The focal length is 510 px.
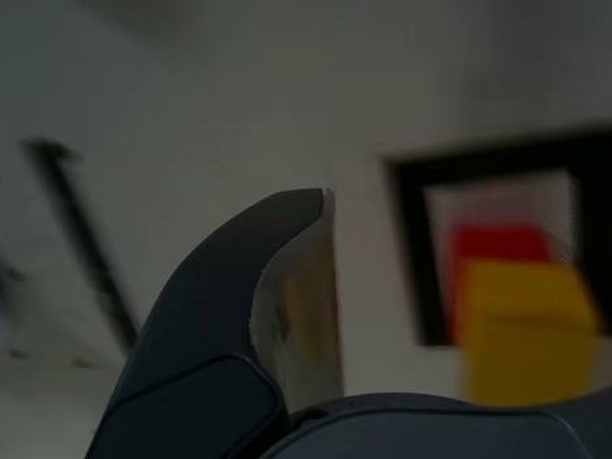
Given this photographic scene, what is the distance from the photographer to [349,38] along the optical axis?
0.696ft

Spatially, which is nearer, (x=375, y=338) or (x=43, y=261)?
(x=375, y=338)

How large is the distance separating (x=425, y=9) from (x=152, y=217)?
0.172 metres

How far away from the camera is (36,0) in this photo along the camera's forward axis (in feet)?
0.800

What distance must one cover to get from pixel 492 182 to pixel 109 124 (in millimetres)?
189

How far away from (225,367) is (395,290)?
0.193 meters

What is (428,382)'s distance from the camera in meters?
0.274

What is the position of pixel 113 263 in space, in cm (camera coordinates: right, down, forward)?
(-11.2, 2.0, 29.9)

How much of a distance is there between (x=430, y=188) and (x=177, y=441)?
0.612ft

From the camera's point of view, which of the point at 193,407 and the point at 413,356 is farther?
the point at 413,356

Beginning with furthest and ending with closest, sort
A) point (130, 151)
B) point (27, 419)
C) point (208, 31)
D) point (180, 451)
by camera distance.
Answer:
point (27, 419) → point (130, 151) → point (208, 31) → point (180, 451)

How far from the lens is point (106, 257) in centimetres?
29.9

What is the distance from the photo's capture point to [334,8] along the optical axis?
0.686 feet

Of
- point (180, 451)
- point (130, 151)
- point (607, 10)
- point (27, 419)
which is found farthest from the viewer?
point (27, 419)

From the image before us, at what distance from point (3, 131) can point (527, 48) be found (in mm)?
266

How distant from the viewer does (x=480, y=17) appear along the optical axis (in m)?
0.196

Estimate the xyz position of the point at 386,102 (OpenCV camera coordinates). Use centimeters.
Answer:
(3.5, -5.5, 21.9)

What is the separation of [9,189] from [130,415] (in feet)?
0.907

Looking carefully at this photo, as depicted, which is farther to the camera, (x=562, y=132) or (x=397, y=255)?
(x=397, y=255)

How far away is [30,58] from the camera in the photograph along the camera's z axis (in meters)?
0.258

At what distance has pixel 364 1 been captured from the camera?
8.08 inches

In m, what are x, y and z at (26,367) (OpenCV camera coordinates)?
(-0.198, 0.098, 0.362)

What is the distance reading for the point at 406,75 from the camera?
0.695ft
